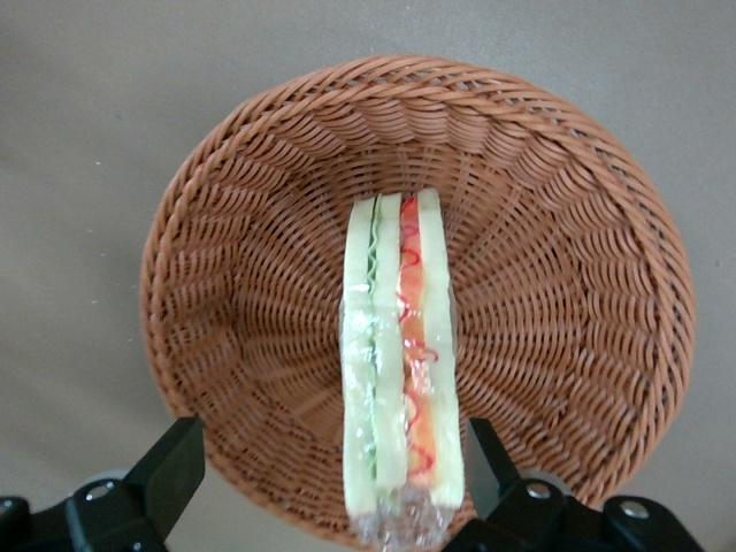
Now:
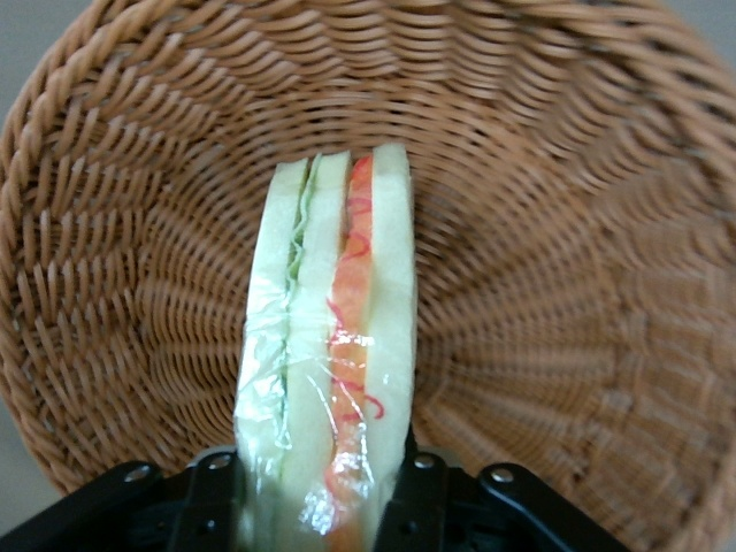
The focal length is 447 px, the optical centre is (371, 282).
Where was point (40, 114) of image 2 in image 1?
[188, 192]
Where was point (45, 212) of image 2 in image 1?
[182, 252]
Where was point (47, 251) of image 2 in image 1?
[182, 278]
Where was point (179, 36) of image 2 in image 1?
[273, 135]
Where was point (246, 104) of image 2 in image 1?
[309, 165]
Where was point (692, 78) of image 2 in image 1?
[599, 149]
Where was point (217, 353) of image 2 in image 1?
[294, 341]
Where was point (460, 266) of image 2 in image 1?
[466, 267]
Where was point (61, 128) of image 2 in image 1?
[196, 198]
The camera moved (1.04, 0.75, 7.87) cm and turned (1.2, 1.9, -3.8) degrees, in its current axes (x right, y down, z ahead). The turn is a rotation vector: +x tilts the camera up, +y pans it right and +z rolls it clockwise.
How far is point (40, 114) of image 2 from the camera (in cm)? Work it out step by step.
Match in image 1: (188, 192)
Lens distortion: small
Without the rotation = (188, 192) rotated by (-1.2, -1.9, 3.8) degrees = (177, 188)
Parallax in x = 177 - 40 = 137 px
Pixels from centre = 177 - 371 = -194 px
Depth = (focal length × move right - pixels from centre × move ahead) / parallax = (447 × 1.04 - (-194) × 7.87) / 137 = (464.88 - (-1526.78)) / 137 = 1991.66 / 137 = 14.5 cm
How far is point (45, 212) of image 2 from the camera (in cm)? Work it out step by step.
Match in image 1: (182, 252)
Lens distortion: small
Without the rotation = (182, 252) rotated by (-1.2, -1.9, 3.8) degrees = (167, 248)
Parallax in x = 167 - 45 = 122 px
Pixels from centre = 167 - 371 = -204 px
Depth = (focal length × move right - pixels from centre × move ahead) / parallax = (447 × 1.04 - (-204) × 7.87) / 122 = (464.88 - (-1605.48)) / 122 = 2070.36 / 122 = 17.0 cm
